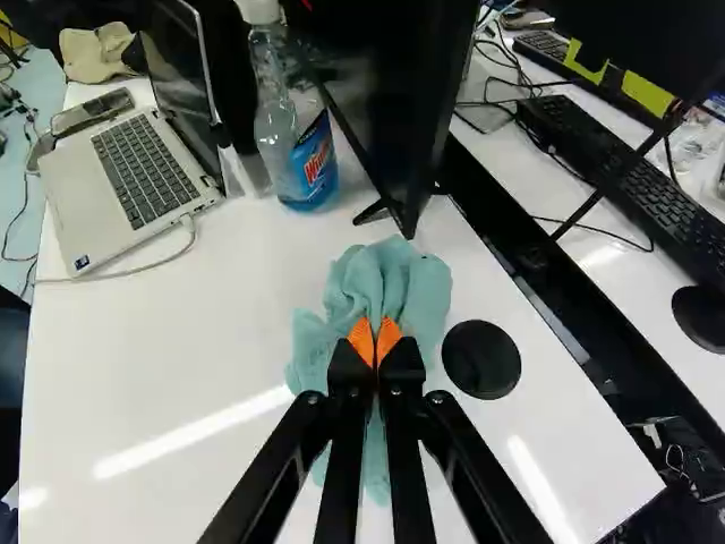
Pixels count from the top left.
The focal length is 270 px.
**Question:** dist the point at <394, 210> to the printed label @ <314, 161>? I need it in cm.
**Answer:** About 12.5 cm

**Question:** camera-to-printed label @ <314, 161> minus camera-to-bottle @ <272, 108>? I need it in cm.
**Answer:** About 5.9 cm

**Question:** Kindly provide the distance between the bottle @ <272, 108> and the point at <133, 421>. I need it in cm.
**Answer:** About 37.1 cm

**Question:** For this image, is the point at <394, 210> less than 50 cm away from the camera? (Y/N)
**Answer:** Y

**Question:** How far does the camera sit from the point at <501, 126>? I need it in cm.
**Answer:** About 49.6 cm

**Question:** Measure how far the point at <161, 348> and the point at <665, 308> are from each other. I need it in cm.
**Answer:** About 62.7 cm

